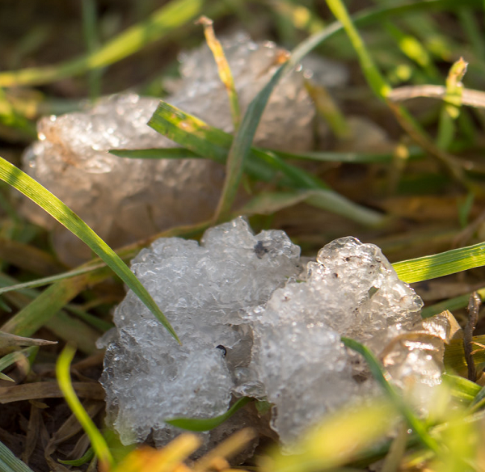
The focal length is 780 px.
What is the longest measurement of the translucent ice crystal at <254, 332>? No need to be exact. Answer: It measures roughly 2 inches.
Of the two, the green grass blade at <254, 163> and the translucent ice crystal at <254, 332>, which is closest to the camera? Answer: The translucent ice crystal, it seems.
